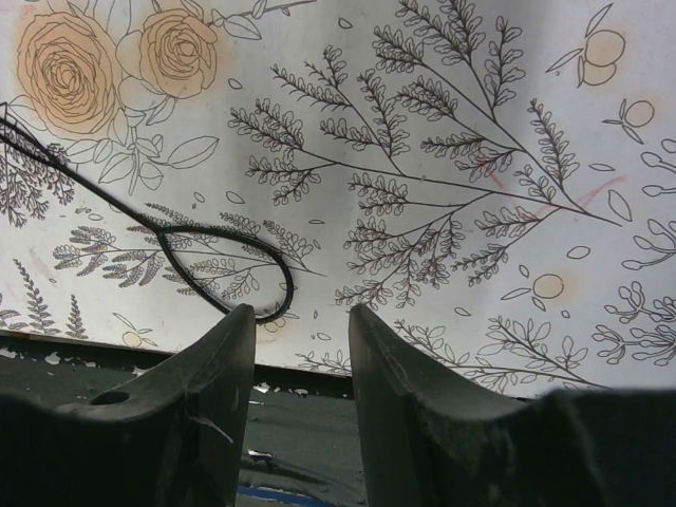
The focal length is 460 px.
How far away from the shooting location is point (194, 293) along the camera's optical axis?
0.567 ft

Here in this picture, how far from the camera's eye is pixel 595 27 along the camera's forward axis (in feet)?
0.404

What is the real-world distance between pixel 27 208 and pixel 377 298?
0.139 metres

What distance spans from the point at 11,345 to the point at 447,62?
217mm

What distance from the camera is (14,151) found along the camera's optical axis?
161mm

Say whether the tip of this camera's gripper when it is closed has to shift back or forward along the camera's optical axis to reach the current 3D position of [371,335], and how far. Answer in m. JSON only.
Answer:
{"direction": "back", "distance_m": 0.036}

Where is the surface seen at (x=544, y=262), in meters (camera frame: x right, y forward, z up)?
(0.065, 0.148, -0.003)

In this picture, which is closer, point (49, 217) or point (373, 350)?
point (373, 350)

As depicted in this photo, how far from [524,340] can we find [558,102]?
0.077m

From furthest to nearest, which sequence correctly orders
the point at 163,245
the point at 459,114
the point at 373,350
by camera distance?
1. the point at 163,245
2. the point at 459,114
3. the point at 373,350

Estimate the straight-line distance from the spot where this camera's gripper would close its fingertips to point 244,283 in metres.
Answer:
0.031

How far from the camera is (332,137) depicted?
0.469ft

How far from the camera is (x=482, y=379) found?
0.551 feet

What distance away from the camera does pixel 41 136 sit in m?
0.157

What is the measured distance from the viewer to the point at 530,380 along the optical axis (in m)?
0.165

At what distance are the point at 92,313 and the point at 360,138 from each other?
0.132 metres

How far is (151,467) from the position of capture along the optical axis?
51mm

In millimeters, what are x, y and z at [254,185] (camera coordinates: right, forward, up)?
(-28, 153, 23)

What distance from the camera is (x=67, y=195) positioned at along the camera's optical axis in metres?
0.165

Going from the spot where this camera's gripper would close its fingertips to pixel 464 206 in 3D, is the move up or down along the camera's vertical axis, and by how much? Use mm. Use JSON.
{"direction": "up", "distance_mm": 35}

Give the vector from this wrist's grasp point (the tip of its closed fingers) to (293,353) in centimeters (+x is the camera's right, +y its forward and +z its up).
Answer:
(-0.6, 2.7, -1.9)

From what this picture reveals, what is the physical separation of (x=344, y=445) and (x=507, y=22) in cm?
16.0

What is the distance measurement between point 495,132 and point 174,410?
0.115 meters

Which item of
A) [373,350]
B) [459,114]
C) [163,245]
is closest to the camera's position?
[373,350]

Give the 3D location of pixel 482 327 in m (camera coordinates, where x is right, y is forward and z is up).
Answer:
(0.049, 0.160, -0.026)

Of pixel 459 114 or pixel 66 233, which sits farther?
pixel 66 233

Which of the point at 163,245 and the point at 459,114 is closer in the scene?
the point at 459,114
